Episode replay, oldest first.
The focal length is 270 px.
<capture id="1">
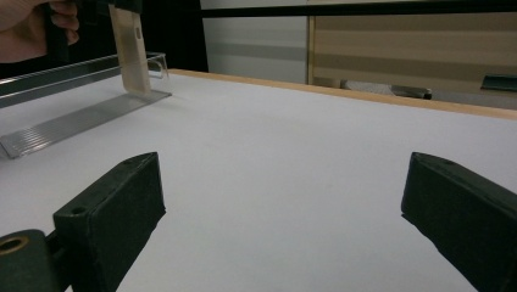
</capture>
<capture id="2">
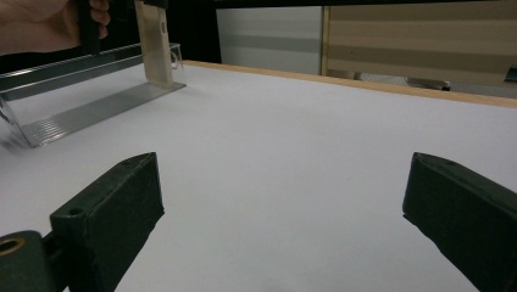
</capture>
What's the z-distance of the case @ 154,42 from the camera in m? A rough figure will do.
It's about 0.44 metres away.
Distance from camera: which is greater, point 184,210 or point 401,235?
That would be point 184,210.
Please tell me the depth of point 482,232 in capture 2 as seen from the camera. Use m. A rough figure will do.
Maybe 0.07 metres.
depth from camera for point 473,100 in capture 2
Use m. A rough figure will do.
It's about 0.39 metres away.
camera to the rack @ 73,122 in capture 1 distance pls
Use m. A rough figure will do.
It's about 0.37 metres away.
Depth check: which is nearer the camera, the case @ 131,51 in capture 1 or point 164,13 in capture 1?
It's the case @ 131,51 in capture 1.
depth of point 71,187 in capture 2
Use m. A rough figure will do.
Looks like 0.25 metres.
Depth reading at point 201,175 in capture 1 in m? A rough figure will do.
I'd say 0.27 metres.
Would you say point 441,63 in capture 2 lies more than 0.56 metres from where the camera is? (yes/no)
yes
